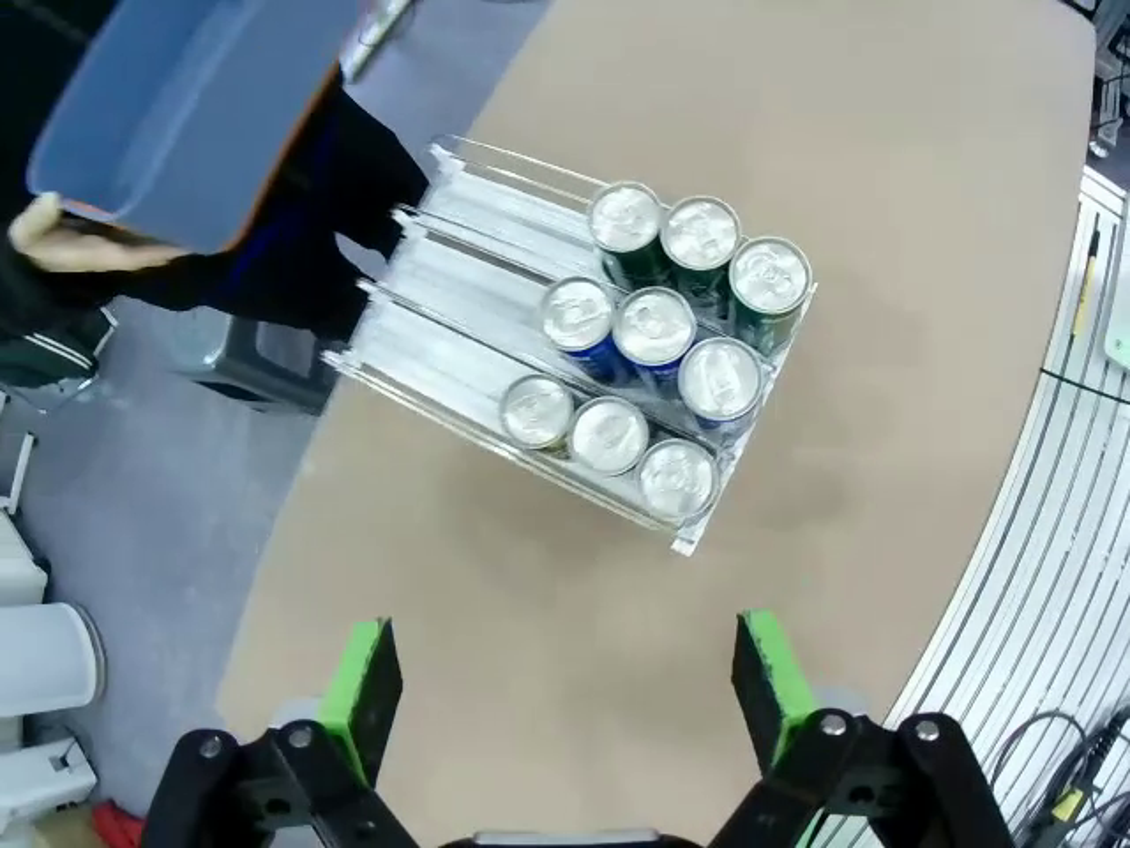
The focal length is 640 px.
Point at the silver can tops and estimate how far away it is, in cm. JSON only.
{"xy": [654, 327], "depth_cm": 39.3}
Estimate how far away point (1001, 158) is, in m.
0.471
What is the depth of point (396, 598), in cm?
57.2
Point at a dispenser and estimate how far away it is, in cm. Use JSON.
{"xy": [452, 292], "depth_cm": 58.2}
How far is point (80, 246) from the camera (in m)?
0.348
